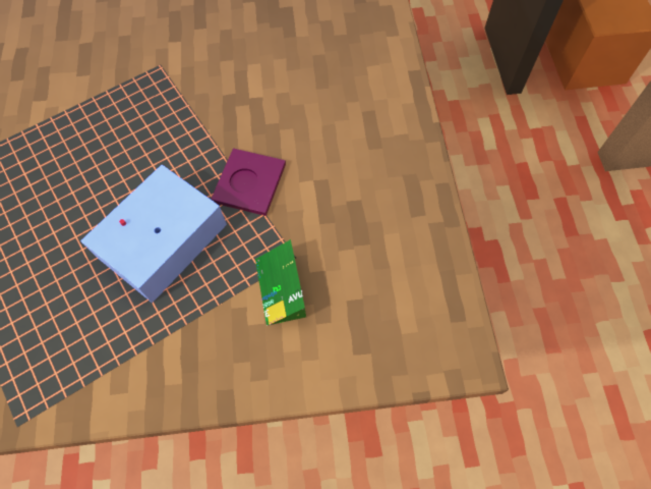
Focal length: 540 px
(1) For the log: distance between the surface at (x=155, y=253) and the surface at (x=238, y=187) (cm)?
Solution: 15.3
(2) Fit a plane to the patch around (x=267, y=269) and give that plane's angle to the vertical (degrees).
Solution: 54
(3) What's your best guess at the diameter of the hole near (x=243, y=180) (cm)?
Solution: 3.9
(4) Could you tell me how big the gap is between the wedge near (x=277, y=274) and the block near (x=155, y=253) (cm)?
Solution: 6.4
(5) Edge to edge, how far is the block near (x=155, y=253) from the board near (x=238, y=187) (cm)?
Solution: 1.3
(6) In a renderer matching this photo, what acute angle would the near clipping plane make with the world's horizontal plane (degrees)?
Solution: 26
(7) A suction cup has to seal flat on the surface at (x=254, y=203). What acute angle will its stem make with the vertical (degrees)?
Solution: 1
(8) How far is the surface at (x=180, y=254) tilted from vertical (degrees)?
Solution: 1
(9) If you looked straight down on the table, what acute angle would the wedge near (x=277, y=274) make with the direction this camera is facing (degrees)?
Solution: 10
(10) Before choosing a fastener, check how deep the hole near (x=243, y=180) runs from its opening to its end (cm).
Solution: 0.5
